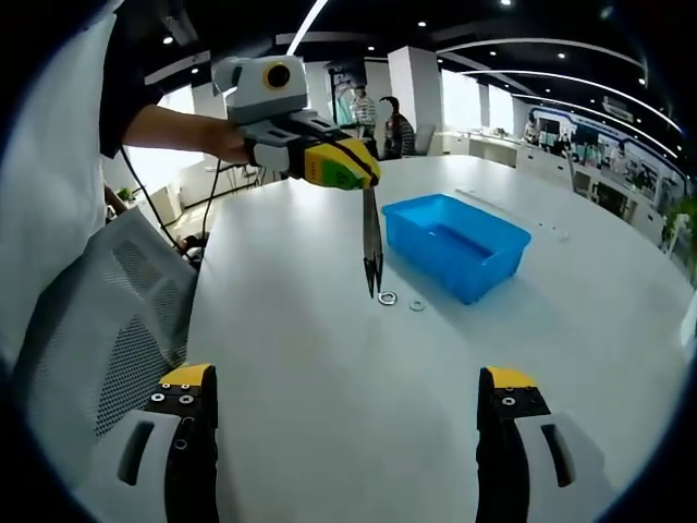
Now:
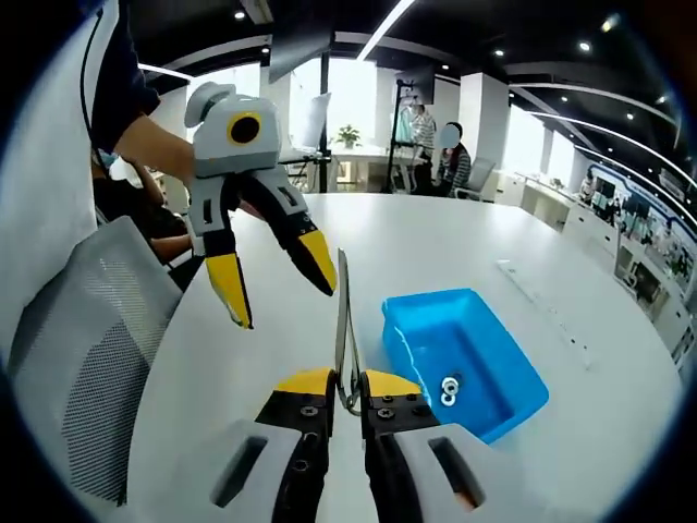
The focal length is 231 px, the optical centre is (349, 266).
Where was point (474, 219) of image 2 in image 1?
[429, 168]
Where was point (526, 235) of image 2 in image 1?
[482, 172]
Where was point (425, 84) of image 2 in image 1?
[355, 68]
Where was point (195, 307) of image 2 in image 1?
[216, 274]
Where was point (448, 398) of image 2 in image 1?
hidden
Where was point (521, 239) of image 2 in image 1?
[477, 175]
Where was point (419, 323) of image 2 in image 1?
[414, 220]
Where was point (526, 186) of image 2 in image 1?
[471, 140]
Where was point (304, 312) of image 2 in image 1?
[317, 245]
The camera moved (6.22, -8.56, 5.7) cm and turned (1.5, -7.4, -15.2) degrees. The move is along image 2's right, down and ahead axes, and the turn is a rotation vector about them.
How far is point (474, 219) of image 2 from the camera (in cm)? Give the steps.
Match in image 1: (429, 168)
Lens distortion: too large to triangulate
Estimated depth ~ 62.2 cm
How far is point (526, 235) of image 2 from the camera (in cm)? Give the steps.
Match in image 1: (482, 172)
Lens distortion: too large to triangulate
Estimated depth ~ 56.3 cm
